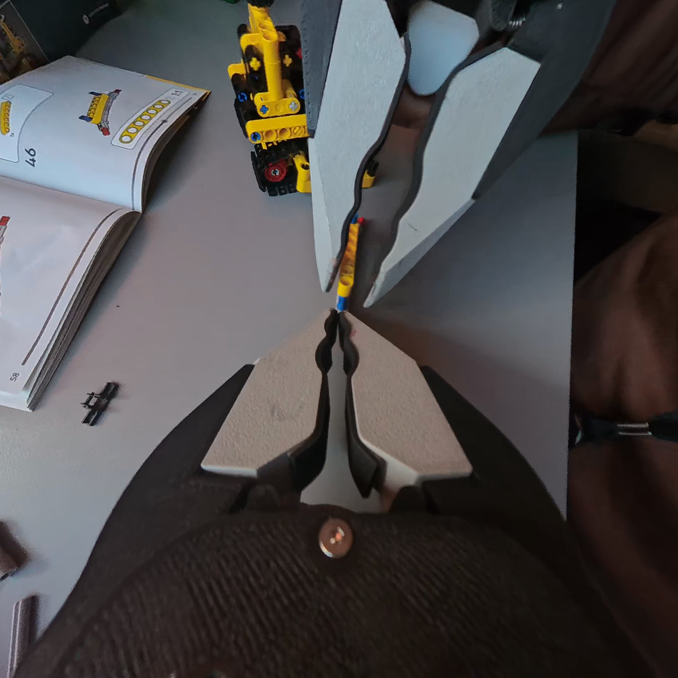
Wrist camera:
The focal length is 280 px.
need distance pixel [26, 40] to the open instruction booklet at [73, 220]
About 5.6in.
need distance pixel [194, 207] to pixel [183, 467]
About 6.8in.
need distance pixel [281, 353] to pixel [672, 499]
About 8.4in.
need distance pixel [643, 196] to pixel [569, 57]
About 12.1in.
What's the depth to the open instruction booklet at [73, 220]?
About 6.1in.
